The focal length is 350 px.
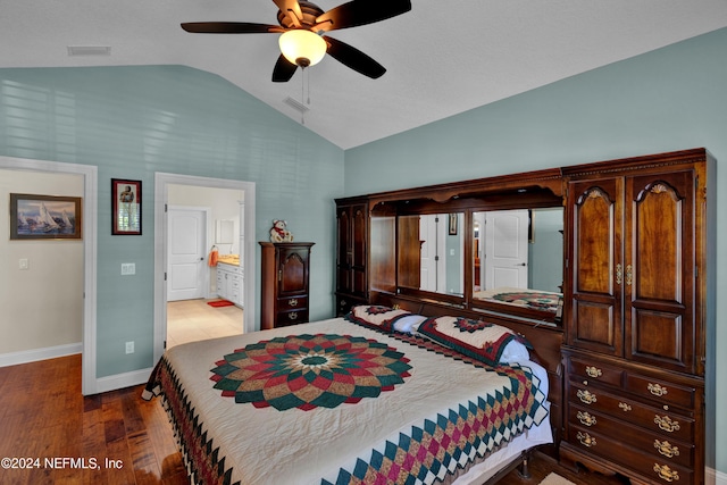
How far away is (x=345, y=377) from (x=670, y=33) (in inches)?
114

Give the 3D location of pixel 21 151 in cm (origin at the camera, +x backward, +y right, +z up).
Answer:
(-305, -295, 78)

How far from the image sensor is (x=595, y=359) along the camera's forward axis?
2238mm

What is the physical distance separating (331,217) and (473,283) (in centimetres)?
244

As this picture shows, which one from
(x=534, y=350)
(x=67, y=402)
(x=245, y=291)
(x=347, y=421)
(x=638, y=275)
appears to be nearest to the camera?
(x=347, y=421)

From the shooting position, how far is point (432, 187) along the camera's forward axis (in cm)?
332

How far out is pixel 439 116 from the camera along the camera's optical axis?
3.68 metres

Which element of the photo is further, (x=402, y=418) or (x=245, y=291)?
(x=245, y=291)

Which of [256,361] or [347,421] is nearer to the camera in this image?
[347,421]

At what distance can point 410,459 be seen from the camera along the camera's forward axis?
60.3 inches

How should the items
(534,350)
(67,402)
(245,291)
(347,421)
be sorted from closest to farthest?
(347,421), (534,350), (67,402), (245,291)

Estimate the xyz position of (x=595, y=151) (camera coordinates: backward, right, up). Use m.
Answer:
(-2.59, 1.70, 0.67)

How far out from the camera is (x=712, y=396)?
2.07m

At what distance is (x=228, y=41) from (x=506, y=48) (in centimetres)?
243

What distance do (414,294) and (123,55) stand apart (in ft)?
11.9

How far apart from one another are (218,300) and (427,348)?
6164mm

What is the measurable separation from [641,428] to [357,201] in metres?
3.21

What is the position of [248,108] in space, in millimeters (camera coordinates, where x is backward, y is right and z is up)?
(-4285, -1397, 1624)

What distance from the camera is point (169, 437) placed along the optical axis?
2670 mm

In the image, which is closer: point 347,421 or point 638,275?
point 347,421

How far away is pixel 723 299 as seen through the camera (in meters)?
2.11

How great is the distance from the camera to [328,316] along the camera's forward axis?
5.04 meters

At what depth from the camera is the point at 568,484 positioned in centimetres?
222
